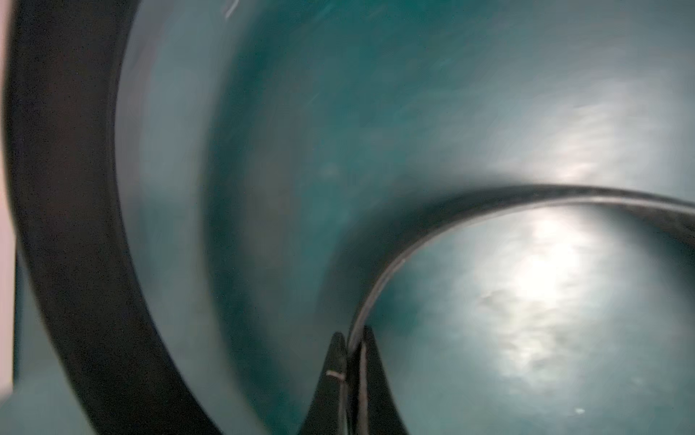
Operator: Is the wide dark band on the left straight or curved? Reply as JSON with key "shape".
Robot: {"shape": "curved"}
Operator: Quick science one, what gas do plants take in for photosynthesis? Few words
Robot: carbon dioxide
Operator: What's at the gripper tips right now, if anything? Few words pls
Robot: a thin dark strip
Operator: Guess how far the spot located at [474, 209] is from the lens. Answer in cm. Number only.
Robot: 8.9
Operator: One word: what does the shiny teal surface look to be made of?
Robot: plastic
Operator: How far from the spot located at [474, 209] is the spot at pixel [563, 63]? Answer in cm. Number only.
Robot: 5.0
